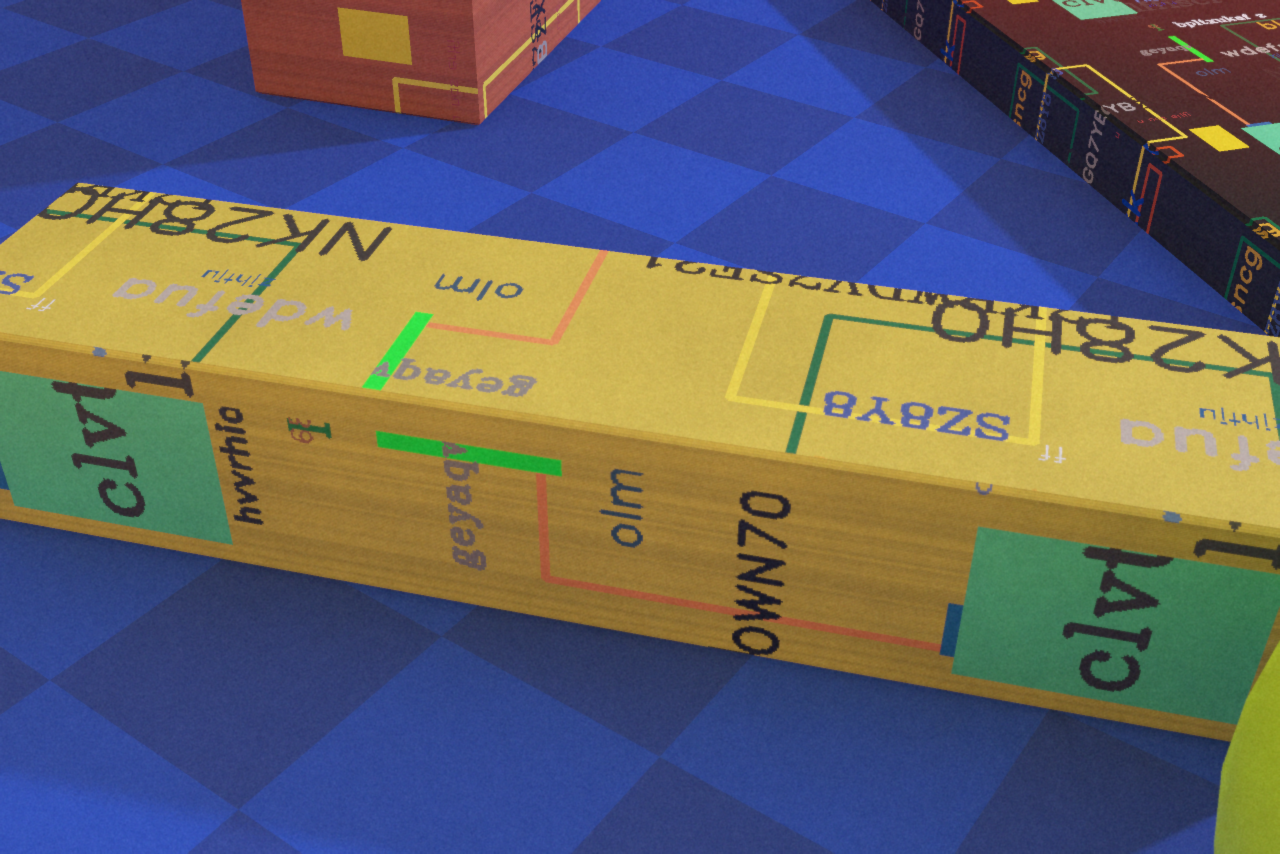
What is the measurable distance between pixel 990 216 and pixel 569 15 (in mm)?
136

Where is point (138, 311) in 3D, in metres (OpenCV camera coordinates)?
(-0.071, -0.016, 0.207)

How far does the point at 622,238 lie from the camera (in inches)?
11.73

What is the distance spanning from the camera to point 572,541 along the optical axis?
0.20 meters

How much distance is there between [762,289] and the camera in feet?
0.70

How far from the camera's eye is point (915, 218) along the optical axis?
30.5cm

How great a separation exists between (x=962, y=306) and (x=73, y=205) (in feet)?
0.46

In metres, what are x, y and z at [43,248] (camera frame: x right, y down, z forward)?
(-0.090, -0.027, 0.222)

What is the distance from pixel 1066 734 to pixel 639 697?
0.06 metres

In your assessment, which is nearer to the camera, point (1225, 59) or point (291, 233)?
point (291, 233)

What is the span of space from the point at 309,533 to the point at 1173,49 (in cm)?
23.5

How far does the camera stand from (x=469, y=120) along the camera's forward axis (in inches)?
13.41

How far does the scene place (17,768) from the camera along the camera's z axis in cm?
18.6

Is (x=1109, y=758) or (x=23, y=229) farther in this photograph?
(x=23, y=229)

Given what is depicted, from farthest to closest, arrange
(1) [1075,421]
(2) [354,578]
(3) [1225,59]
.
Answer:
1. (3) [1225,59]
2. (2) [354,578]
3. (1) [1075,421]

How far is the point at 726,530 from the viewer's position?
190 millimetres

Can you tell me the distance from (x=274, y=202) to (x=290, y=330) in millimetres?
116

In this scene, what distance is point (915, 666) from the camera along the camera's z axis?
0.640 ft

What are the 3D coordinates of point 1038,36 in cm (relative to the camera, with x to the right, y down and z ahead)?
(9.3, -9.1, 34.2)

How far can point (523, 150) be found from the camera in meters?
0.33

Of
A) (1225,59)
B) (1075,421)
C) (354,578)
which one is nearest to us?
(1075,421)

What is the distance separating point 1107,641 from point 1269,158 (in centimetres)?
14.9

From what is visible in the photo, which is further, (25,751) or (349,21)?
(349,21)
